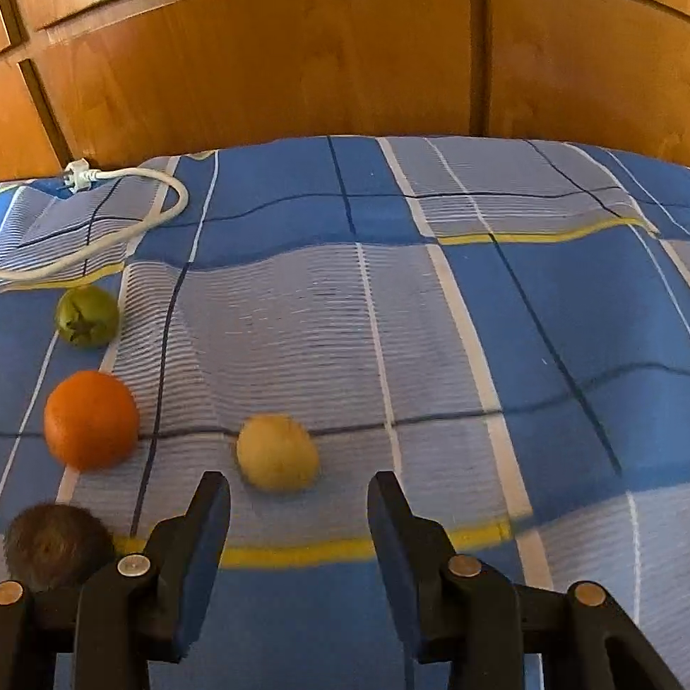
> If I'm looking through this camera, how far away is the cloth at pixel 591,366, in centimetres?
15.2 centimetres.
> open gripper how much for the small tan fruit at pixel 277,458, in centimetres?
2.7 centimetres.
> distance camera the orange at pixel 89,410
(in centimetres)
14.2 centimetres.
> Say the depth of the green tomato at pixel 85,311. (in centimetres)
19.0 centimetres.
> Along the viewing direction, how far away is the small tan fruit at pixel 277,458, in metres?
0.135 metres.
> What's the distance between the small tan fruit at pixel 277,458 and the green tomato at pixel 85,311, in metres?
0.123 metres.
